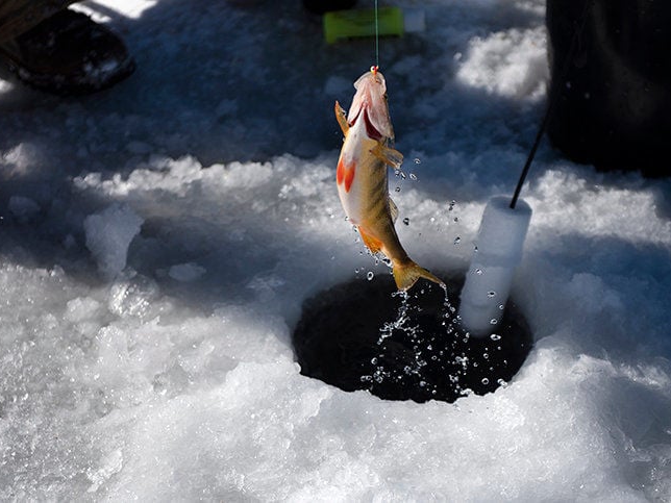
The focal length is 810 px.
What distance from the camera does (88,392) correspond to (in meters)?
1.81

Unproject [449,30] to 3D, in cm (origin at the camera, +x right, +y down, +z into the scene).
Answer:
(41, -80, 296)

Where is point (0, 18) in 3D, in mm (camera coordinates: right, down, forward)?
(-1070, -745, 2584)

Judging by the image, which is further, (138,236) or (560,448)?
(138,236)

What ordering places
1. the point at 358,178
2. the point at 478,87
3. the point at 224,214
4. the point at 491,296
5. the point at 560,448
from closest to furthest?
the point at 358,178 < the point at 560,448 < the point at 491,296 < the point at 224,214 < the point at 478,87

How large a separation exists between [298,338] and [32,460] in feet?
2.19

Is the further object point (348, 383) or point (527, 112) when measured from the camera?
point (527, 112)

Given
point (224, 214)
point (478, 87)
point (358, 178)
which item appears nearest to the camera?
point (358, 178)

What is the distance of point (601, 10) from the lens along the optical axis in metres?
2.08

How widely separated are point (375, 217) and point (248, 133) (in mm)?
1289

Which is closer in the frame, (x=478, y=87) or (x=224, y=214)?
(x=224, y=214)

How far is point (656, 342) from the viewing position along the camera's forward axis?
1828 mm

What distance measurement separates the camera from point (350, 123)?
1.31 meters

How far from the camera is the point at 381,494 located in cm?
152

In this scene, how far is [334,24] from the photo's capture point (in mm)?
2948

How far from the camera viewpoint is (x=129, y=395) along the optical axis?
5.84 ft

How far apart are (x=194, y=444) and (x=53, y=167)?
121 cm

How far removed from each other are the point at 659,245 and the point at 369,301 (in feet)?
2.46

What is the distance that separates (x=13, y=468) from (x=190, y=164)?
1084 millimetres

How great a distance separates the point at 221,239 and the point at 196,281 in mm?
178

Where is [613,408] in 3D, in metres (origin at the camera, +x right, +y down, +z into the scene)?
(0.56, 0.32, 1.67)

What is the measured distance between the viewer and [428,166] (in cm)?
239

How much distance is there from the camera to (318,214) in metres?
2.21
